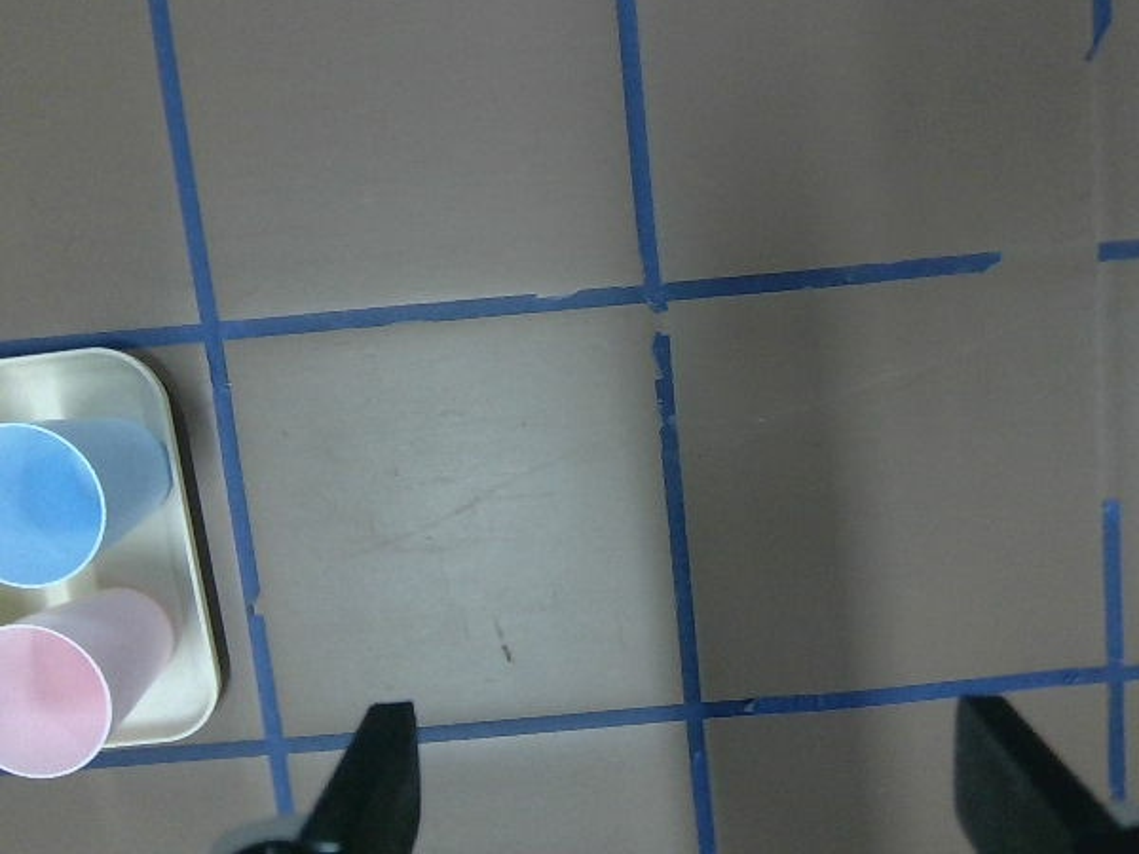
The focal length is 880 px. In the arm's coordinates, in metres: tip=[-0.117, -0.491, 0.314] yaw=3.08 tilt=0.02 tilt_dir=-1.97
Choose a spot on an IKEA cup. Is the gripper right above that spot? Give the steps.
IKEA cup: at (99, 460)
Going straight down, the gripper lands at: (636, 450)
Gap right in the picture ≈ -0.254 m
Gap up in the picture ≈ 0.012 m
Picture right, in the arm's axes = (cos(yaw), sin(yaw)) = (cos(3.08), sin(3.08)) = (-0.998, 0.062)
Picture up, in the arm's axes = (-sin(yaw), cos(yaw)) = (-0.062, -0.998)
Move = gap right × picture right + gap up × picture up = -0.254 × (-0.998, 0.062) + 0.012 × (-0.062, -0.998) = (0.253, -0.028) m
New position = tip + move = (-0.117, -0.491) + (0.253, -0.028) = (0.136, -0.519) m
Length of the move = √(0.253² + (-0.028)²) = 0.255 m
Lined up (within 0.02 m)? 0.255 ≥ 0.02, so no
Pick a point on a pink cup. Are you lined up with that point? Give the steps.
Pink cup: at (82, 659)
Going straight down, the gripper lands at: (636, 450)
Gap right in the picture ≈ -0.278 m
Gap up in the picture ≈ -0.088 m
Picture right, in the arm's axes = (cos(yaw), sin(yaw)) = (cos(3.08), sin(3.08)) = (-0.998, 0.062)
Picture up, in the arm's axes = (-sin(yaw), cos(yaw)) = (-0.062, -0.998)
Move = gap right × picture right + gap up × picture up = -0.278 × (-0.998, 0.062) + (-0.088) × (-0.062, -0.998) = (0.283, 0.071) m
New position = tip + move = (-0.117, -0.491) + (0.283, 0.071) = (0.166, -0.420) m
Length of the move = √(0.283² + 0.071²) = 0.292 m
Lined up (within 0.02 m)? 0.292 ≥ 0.02, so no
